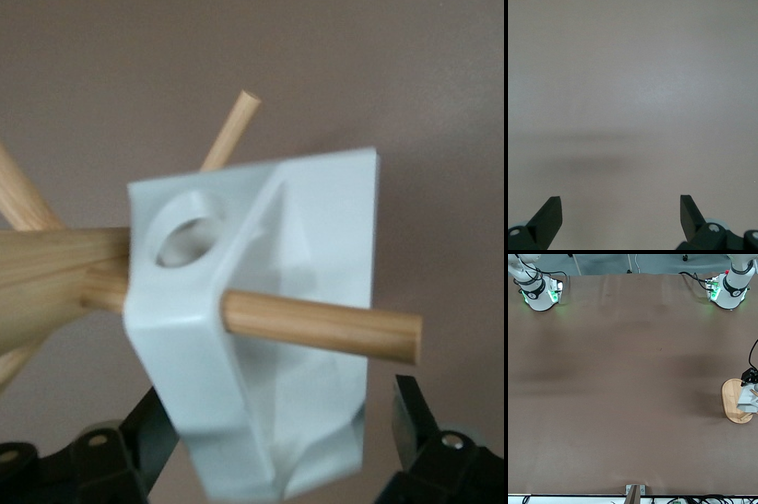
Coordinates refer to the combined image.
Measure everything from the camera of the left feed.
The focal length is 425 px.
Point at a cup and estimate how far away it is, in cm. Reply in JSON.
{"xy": [203, 368], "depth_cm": 9.8}
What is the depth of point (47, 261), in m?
0.087
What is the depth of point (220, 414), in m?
0.106
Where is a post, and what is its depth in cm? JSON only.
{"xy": [37, 280], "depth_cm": 8.2}
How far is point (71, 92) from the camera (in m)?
0.337
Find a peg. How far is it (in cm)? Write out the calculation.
Location: (322, 324)
Edges: (222, 309), (421, 341)
Size in the image = √((421 − 222)² + (341 − 309)²) = 202 px
Physical size ≈ 4.2 cm
Distance = focal length × physical size / size in the image = 425 × 4.2 / 202 = 8.8 cm
